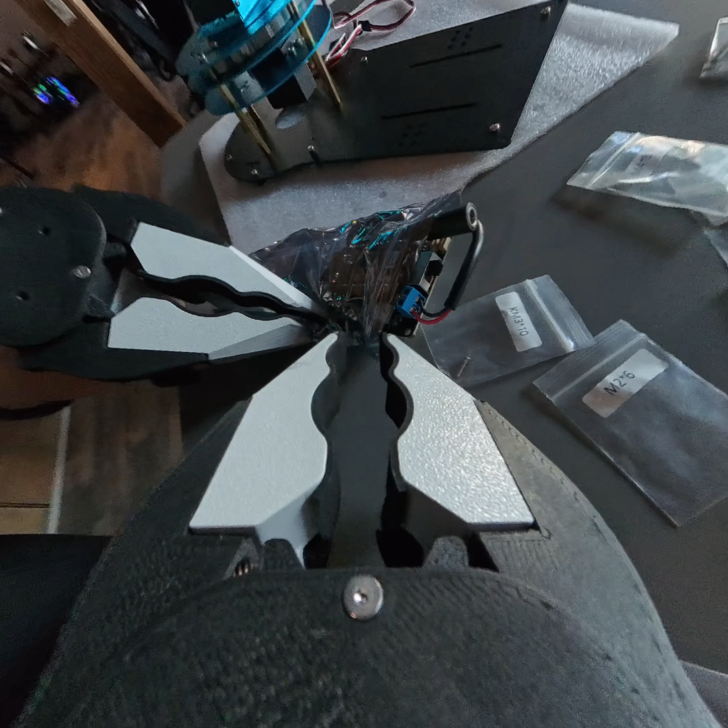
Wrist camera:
How far does the black metal chassis at (x=435, y=94) lie from the point of view of this shot?
1: 10cm 2: 15cm 3: 23cm
Answer:
3
How far does the blue terminal block at (x=409, y=303) lie from the point of view of this shot?
1: 14cm 2: 8cm 3: 25cm 4: 5cm
Answer:
1
How far does pixel (x=60, y=8) lie from the point of view of this shot?
1: 409cm 2: 212cm 3: 110cm 4: 788cm
Answer:
2
How far does pixel (x=395, y=332) lie from the point of view of this shot?
1: 15cm 2: 32cm
Answer:
1
How far does pixel (x=566, y=649) lie from the point of view of this shot?
1: 3cm 2: 4cm
Answer:
2
How far does the black barrel plug at (x=465, y=215) lie from the point of view of this shot?
1: 28cm 2: 58cm 3: 13cm
Answer:
3
